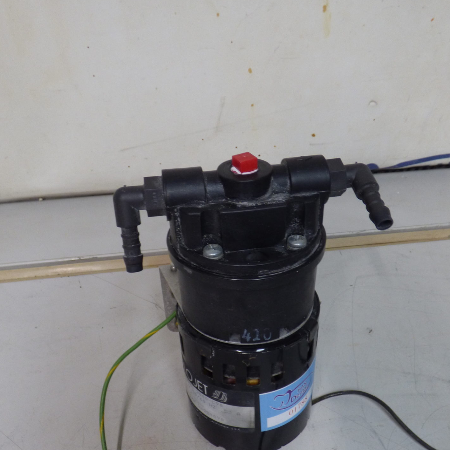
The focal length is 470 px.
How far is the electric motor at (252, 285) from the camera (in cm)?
27.7
